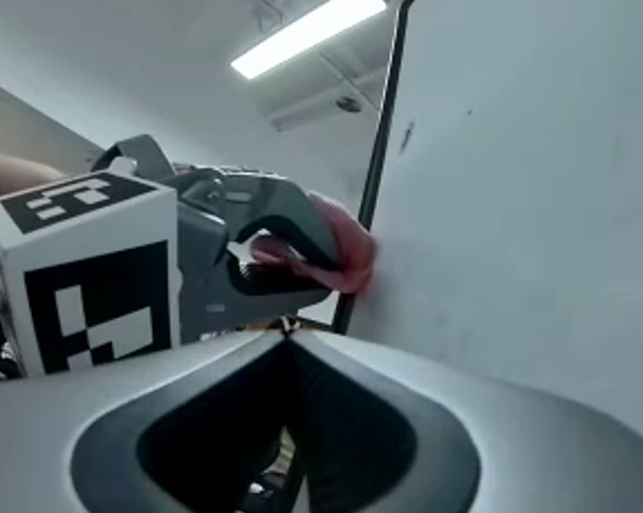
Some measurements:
[INFO] point (x=438, y=3) z distance from camera: 0.22 m.
[INFO] point (x=45, y=131) z distance from camera: 2.43 m.
[INFO] point (x=7, y=84) z distance from camera: 1.86 m.
[INFO] point (x=415, y=204) z distance from camera: 0.19 m.
[INFO] point (x=283, y=32) z distance from camera: 1.63 m.
[INFO] point (x=337, y=151) z distance from camera: 4.10 m.
[INFO] estimated depth of point (x=581, y=169): 0.09 m.
